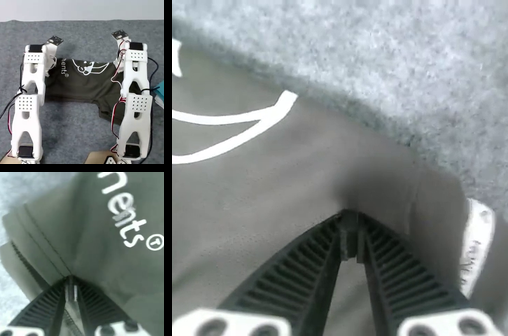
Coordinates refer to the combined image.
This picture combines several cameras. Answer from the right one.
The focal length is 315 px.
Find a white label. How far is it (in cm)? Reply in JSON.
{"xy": [475, 245], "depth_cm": 13.9}
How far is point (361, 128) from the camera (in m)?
0.12
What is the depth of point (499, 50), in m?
0.12
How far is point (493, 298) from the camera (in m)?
0.15
